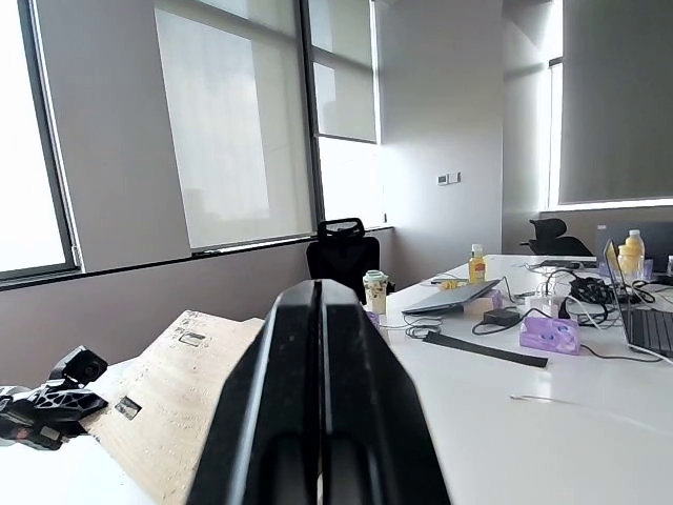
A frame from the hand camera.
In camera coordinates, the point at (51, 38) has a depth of 1123 mm.
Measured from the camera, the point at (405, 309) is 1066 mm away.
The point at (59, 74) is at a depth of 1150 mm.
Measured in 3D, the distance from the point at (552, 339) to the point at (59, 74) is 1789 mm.
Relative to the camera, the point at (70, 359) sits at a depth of 367 mm.
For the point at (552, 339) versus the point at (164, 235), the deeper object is the point at (164, 235).
